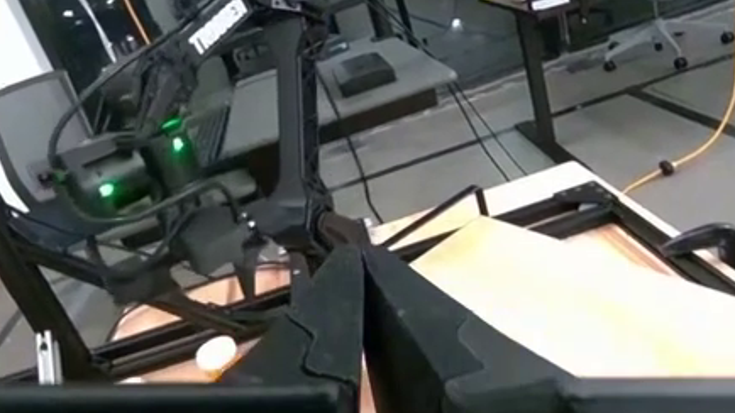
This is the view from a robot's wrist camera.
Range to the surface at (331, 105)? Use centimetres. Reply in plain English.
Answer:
The depth of the surface at (331, 105) is 105.6 cm.
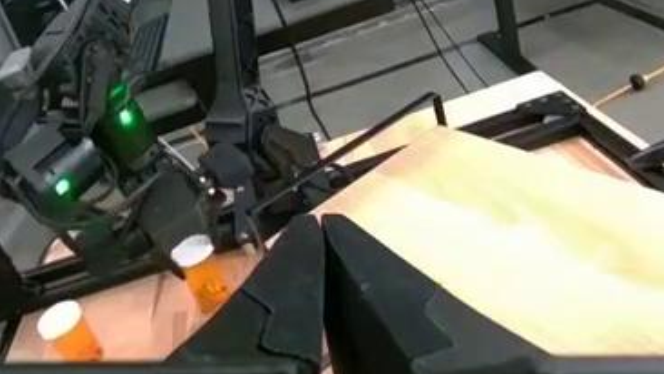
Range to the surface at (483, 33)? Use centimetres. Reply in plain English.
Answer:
The depth of the surface at (483, 33) is 312.7 cm.
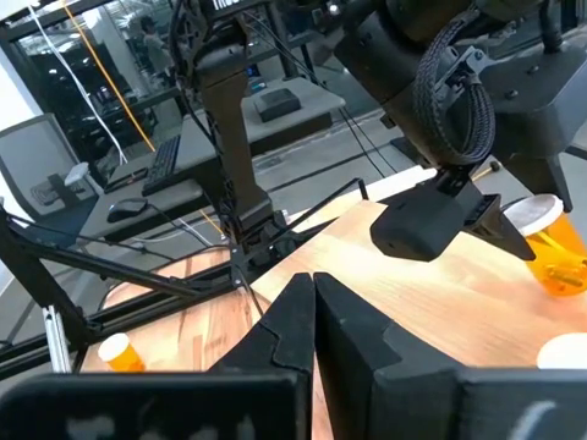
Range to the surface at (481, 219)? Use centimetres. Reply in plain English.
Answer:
The depth of the surface at (481, 219) is 26.9 cm.
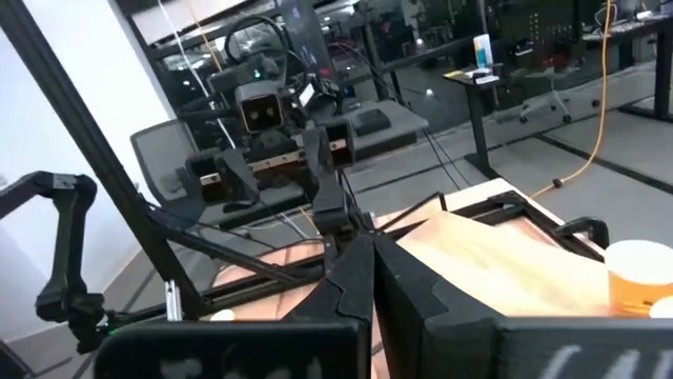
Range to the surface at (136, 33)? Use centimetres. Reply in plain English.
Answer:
The depth of the surface at (136, 33) is 320.1 cm.
